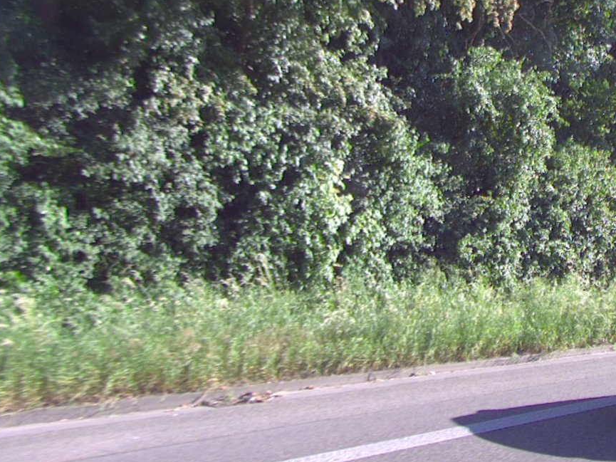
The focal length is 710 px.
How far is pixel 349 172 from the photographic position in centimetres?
1370

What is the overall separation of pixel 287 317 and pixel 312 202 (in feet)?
9.23

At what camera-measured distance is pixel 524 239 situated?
15.7 m

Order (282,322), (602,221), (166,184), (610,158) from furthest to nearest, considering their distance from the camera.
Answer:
(610,158), (602,221), (166,184), (282,322)

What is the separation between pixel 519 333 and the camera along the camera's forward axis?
1115 centimetres

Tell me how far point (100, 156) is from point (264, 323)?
12.4 ft

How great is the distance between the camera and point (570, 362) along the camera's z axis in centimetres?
1036

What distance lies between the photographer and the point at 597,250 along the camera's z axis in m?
17.1

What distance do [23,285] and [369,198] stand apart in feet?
21.2

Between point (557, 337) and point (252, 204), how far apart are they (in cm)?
571

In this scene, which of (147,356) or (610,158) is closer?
(147,356)

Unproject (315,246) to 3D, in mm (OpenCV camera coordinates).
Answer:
(171, 269, 12722)

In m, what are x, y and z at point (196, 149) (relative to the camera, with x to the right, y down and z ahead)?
(-1.79, -1.29, 12.27)

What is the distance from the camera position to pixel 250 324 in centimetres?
903

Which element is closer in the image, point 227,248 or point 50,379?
point 50,379

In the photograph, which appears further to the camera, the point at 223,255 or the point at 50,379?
the point at 223,255

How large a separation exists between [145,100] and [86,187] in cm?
161

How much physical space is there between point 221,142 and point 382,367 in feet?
15.3

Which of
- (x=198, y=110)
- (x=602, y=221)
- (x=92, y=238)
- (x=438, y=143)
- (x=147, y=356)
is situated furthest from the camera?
(x=602, y=221)

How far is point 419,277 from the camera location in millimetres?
14299

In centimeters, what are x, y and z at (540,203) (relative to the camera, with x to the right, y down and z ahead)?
(562, -65, 1654)

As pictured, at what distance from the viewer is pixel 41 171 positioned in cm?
1282

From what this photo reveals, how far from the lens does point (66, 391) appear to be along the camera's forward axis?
24.7 ft
